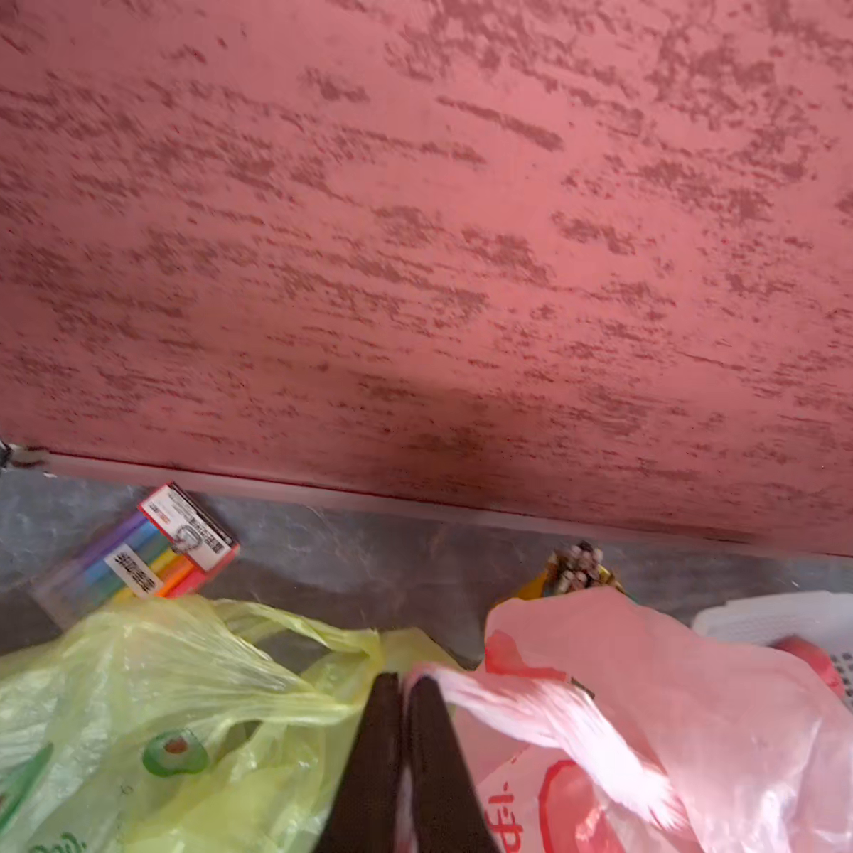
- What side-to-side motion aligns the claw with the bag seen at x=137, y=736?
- Left 18.0 centimetres.
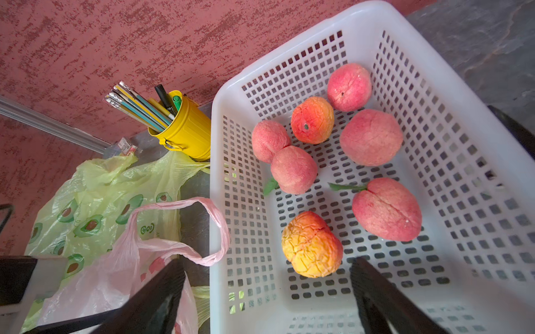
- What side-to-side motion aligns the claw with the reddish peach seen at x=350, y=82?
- Right 11.6 centimetres.
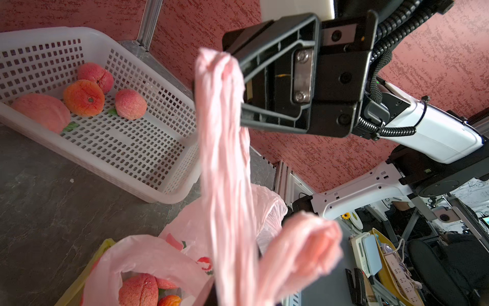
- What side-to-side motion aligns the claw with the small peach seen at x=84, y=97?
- Left 30.6 centimetres.
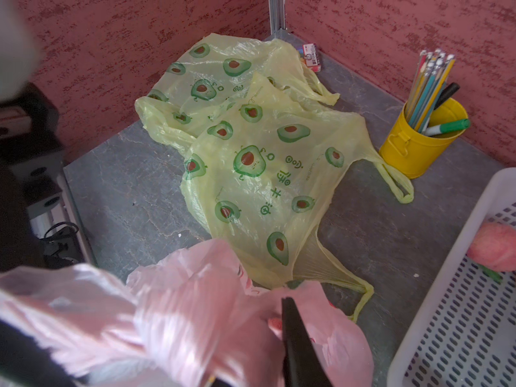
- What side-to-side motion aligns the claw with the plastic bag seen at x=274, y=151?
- Right 1.1 centimetres.
